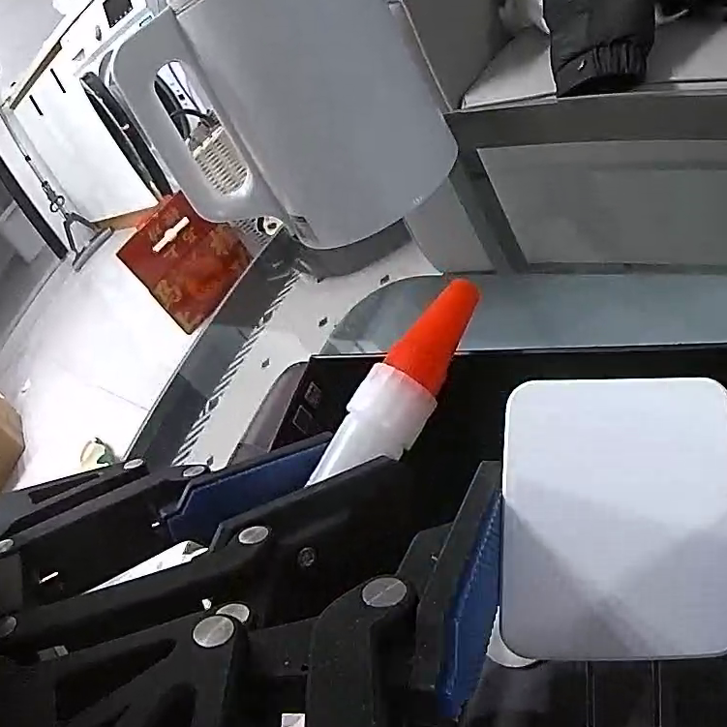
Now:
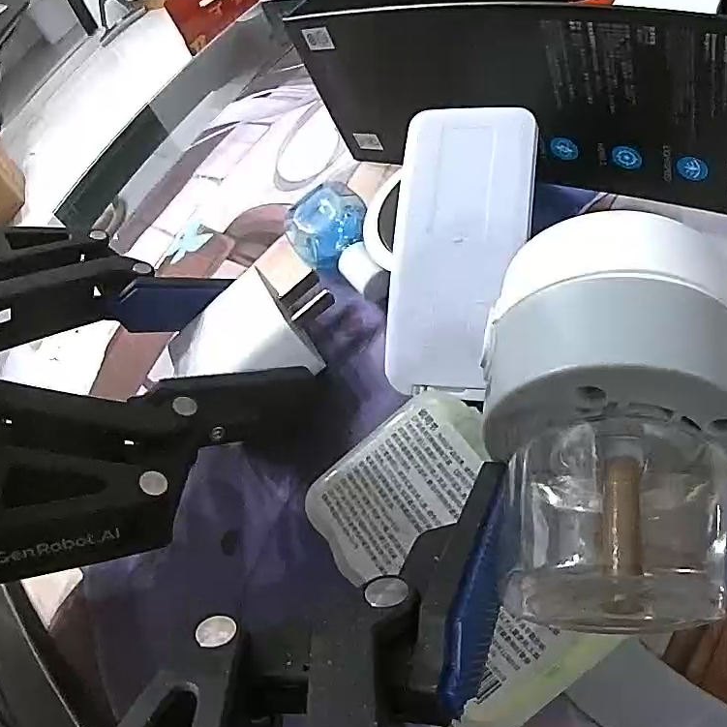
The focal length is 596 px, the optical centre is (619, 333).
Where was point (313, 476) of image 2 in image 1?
out of view
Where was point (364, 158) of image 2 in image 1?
hidden
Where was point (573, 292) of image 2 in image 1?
out of view
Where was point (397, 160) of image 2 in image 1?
hidden
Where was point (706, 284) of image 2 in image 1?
out of view
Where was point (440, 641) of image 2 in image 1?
on the gripper
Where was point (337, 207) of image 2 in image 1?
out of view
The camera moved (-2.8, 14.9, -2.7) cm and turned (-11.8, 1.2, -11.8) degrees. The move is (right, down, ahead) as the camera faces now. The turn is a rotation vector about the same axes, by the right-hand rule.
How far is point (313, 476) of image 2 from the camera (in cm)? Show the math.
Same point in image 1: out of view, so can't triangulate
Depth by eye ≈ 15.4 cm
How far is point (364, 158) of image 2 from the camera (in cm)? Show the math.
Same point in image 1: hidden, so can't triangulate
Depth by eye ≈ 22.0 cm
